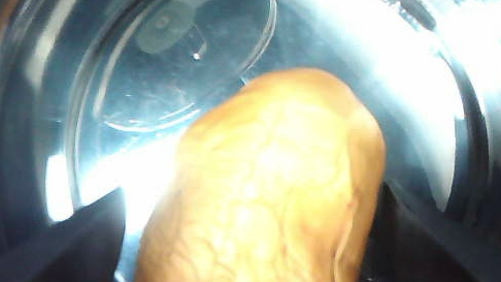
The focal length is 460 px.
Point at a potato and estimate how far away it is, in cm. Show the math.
Pixel: (257, 232)
Edges: (168, 190), (368, 233)
Apparent span = sqrt((368 - 168)**2 + (233 - 190)**2) = 205 px
Real span ~ 4.1 cm
Depth = focal length * real span / apparent span = 460 * 4.1 / 205 = 9.2 cm
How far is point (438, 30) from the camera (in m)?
0.145
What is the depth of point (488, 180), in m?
0.138
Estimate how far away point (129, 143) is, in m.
0.161
